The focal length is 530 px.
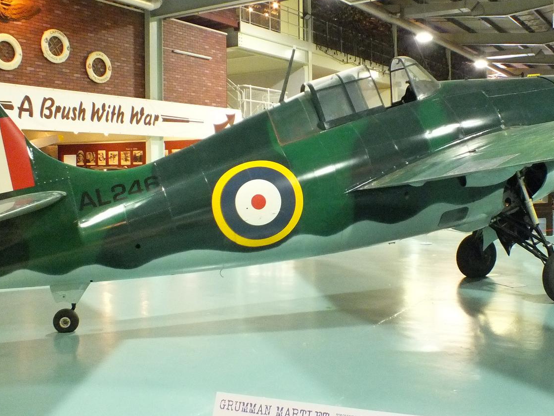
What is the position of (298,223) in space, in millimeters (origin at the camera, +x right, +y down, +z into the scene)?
(189, 127, 4644)

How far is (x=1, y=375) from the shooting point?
13.6 feet

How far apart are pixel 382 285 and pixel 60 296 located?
3.81 meters

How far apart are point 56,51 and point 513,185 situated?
34.3 ft

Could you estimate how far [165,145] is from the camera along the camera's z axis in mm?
14057

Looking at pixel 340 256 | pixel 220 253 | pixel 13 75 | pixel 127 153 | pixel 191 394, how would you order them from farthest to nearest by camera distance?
pixel 127 153
pixel 13 75
pixel 340 256
pixel 220 253
pixel 191 394

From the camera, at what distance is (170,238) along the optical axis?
4.43m

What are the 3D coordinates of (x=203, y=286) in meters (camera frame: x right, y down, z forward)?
(-0.94, 1.01, 7.15)

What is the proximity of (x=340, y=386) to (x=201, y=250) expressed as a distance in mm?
1604

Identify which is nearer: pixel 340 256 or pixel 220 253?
pixel 220 253

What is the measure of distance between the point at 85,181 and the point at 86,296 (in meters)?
2.54

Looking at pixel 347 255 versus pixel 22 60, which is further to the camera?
pixel 22 60

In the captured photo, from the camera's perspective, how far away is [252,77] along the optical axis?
75.7 ft

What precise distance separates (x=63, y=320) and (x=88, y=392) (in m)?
1.52

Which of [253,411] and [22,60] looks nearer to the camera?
[253,411]

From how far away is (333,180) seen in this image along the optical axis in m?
4.77

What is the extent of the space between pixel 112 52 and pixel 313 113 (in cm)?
969

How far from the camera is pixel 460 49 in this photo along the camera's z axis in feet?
71.9

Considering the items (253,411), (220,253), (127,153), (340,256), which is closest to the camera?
(253,411)

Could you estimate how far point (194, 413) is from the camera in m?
3.33

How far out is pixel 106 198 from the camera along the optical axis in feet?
14.7

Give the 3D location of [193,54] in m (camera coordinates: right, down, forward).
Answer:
(-2.30, -4.28, 14.73)

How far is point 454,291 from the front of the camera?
20.4 feet
